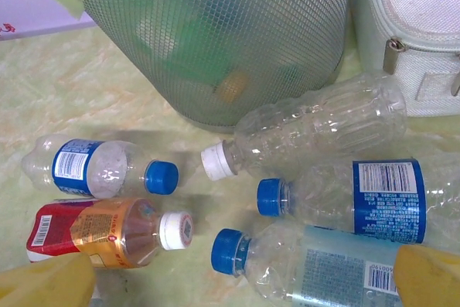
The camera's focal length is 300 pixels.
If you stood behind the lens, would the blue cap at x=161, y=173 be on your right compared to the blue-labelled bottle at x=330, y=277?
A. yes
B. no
B. no
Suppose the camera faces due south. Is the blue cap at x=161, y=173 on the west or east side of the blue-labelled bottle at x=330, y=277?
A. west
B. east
B. east
